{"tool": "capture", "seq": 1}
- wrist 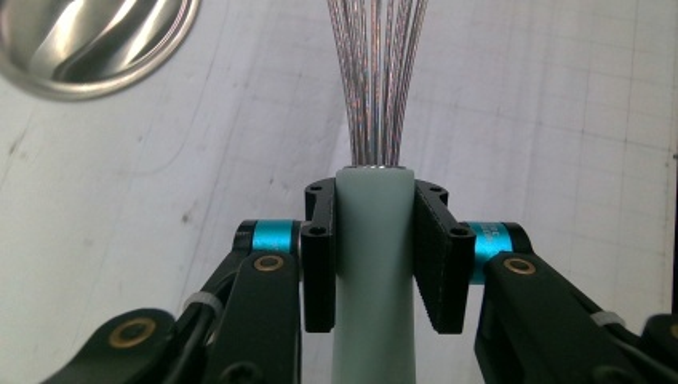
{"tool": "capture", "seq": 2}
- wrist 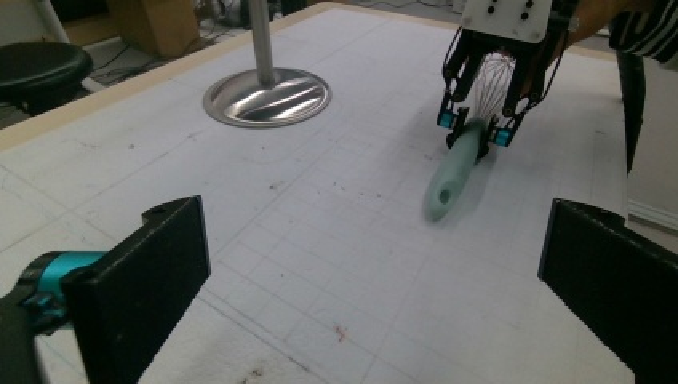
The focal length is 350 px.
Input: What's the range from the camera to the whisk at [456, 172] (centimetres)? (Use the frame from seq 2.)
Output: Approximately 28.0 cm.
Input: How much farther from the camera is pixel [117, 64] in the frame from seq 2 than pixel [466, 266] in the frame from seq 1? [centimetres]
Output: 176.8 cm.
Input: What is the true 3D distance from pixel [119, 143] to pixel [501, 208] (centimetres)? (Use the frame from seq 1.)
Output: Approximately 22.5 cm.
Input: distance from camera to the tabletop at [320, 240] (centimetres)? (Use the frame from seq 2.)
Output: Approximately 25.1 cm.
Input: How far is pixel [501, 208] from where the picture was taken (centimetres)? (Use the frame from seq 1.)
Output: Approximately 19.0 cm.
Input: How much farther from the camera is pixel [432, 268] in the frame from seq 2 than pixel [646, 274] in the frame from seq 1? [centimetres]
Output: 5.5 cm.
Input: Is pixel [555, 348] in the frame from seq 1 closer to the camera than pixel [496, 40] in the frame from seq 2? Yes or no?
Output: Yes.
